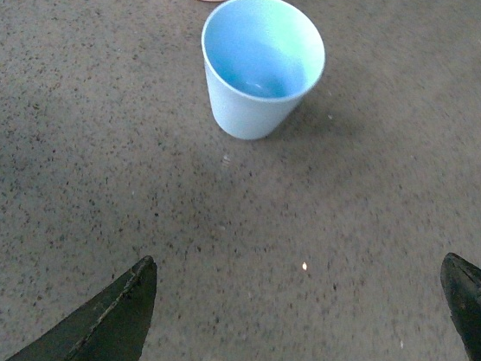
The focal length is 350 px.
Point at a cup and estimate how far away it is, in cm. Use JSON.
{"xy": [262, 46], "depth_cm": 24.9}
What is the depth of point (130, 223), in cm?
24.0
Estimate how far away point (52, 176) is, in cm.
23.8
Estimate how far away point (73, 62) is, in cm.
26.5
